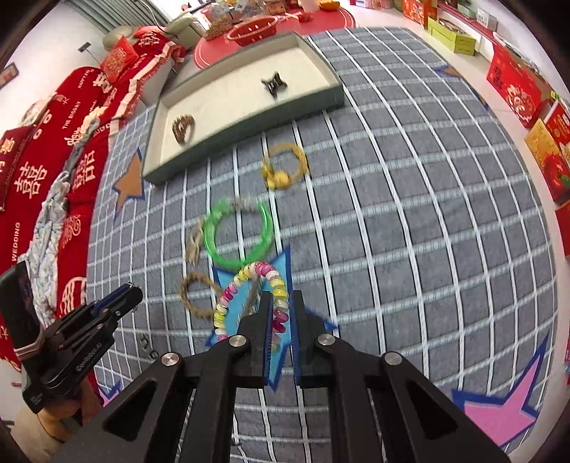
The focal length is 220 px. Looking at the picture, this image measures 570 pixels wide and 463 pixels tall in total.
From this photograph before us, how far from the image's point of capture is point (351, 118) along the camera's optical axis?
0.689ft

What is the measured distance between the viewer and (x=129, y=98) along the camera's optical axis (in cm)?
88.9

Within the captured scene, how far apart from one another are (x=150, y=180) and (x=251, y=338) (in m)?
0.29

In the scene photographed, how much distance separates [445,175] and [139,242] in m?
0.40

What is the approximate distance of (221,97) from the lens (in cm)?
28.7

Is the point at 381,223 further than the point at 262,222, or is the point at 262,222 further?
the point at 262,222

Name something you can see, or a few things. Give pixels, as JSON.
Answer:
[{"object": "pastel bead bracelet", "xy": [249, 296]}]

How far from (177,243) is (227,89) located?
259 millimetres

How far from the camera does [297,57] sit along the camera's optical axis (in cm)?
26.3

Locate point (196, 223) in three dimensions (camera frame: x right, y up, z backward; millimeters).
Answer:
(-96, 23, -244)

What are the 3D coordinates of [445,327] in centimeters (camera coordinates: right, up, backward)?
(14.5, -7.3, -14.0)

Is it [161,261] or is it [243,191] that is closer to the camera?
[243,191]

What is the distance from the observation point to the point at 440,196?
163 mm

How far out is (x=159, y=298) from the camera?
0.24 meters

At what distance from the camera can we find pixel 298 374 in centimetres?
6.2

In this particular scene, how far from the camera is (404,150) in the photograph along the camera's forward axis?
0.18 metres

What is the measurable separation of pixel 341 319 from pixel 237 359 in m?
0.13
